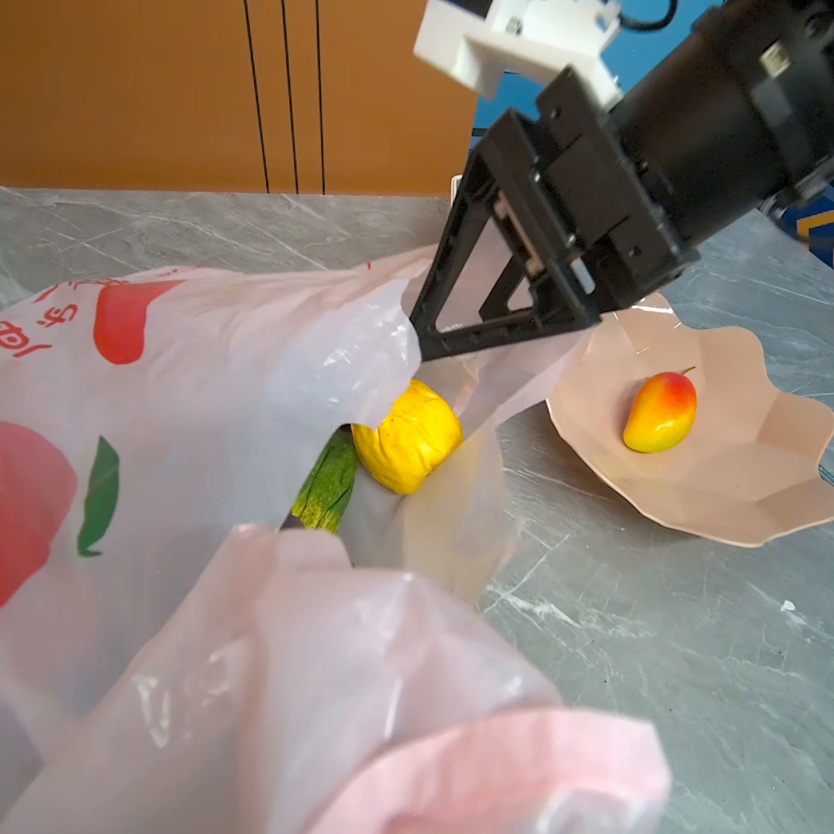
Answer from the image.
(1) How wide do my fingers need to spread to hold the mango at (661, 411)? Use a full sentence.
Solution: To fit around the mango at (661, 411), the fingers should spread 53 mm.
(2) How much distance lies between the mango at (661, 411) and the plate at (789, 463), point to point? Use a full sentence.
Solution: The mango at (661, 411) and the plate at (789, 463) are 112 mm apart.
(3) Compute the real length of the mango at (661, 411). Use a full sentence.
Solution: The real-world length of the mango at (661, 411) comes to approximately 77 mm.
